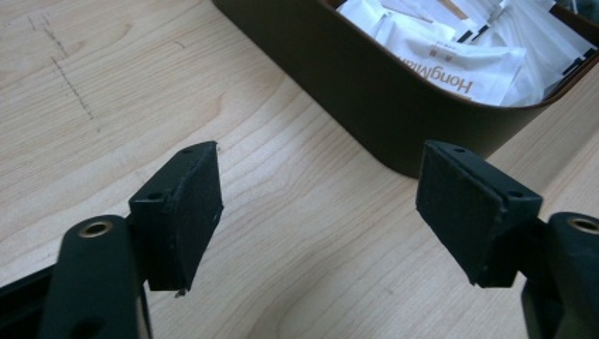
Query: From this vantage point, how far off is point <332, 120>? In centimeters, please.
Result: 18.7 centimeters.
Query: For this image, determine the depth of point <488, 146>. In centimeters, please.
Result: 13.8 centimeters.
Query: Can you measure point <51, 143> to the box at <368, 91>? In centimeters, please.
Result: 17.3 centimeters.
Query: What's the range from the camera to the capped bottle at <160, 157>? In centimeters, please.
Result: Capped bottle not found.
